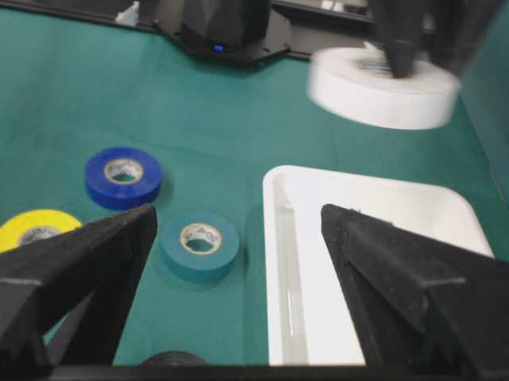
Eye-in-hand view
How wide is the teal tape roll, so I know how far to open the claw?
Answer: 6.8 cm
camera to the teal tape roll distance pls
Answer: 44.0 cm
